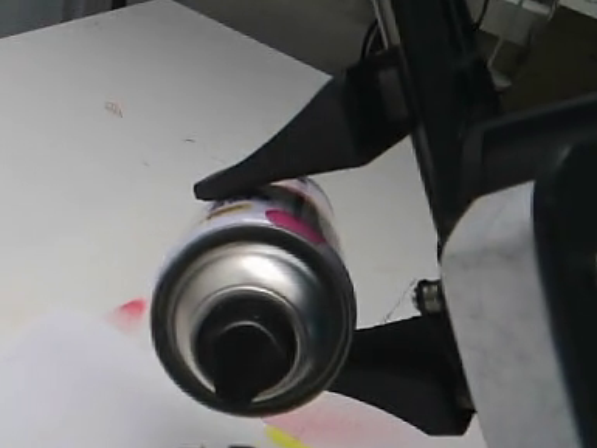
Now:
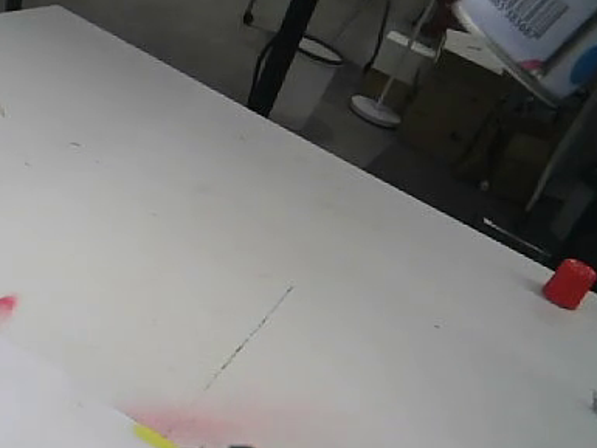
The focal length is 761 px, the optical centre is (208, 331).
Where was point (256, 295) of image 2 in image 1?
[379, 288]
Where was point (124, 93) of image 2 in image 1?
[234, 83]
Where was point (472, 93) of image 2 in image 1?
[591, 50]
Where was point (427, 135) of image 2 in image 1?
[541, 97]
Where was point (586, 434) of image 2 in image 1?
out of view
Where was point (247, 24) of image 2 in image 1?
out of view
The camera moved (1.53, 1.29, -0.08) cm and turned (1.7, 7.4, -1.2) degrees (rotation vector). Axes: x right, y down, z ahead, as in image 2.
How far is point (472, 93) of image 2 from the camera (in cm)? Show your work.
Match in image 1: (591, 50)
Lens distortion: small
Without the rotation = (591, 50) rotated by (-1.7, -7.4, 1.2) degrees = (477, 96)
Disparity in x = 477 - 472 = 5 px, too small to triangulate
Estimated depth ≈ 320.7 cm
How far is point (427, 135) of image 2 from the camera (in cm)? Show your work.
Match in image 1: (541, 97)
Lens distortion: small
Without the rotation = (541, 97) rotated by (-1.7, -7.4, 1.2) degrees = (432, 137)
Disparity in x = 432 - 427 = 5 px, too small to triangulate
Estimated depth ≈ 337.2 cm
